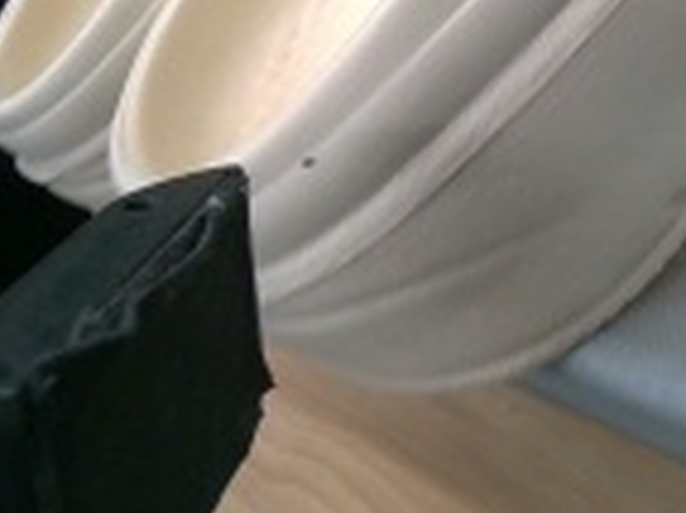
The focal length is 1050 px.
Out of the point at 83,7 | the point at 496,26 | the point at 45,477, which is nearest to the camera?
the point at 45,477

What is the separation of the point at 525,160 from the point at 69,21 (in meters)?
0.149

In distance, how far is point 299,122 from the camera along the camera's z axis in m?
0.133

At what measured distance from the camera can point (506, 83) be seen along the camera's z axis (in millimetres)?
125

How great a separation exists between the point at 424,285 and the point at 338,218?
1.4 centimetres

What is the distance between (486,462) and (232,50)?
0.279m

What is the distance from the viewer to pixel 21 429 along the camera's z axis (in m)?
0.070

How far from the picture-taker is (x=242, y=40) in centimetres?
18.6

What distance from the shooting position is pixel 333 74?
0.426ft

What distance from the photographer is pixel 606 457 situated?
380 mm

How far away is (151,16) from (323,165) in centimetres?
7.7

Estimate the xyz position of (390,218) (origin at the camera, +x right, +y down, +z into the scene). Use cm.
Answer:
(0.6, -0.5, 13.1)

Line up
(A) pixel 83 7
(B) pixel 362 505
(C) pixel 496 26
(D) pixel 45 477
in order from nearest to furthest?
(D) pixel 45 477 < (C) pixel 496 26 < (A) pixel 83 7 < (B) pixel 362 505

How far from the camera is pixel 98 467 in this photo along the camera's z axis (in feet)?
0.249

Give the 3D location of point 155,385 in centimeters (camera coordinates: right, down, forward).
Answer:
(-1.3, 0.9, 8.2)

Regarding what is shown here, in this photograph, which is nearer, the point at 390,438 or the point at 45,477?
the point at 45,477

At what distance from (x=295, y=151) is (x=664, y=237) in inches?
2.00

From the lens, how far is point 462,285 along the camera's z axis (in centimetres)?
13.7

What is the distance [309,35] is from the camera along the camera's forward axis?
183mm

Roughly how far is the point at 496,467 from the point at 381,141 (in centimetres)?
31.3

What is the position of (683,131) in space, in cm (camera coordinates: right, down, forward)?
(4.5, -1.6, 13.4)

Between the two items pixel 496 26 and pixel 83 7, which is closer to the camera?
pixel 496 26
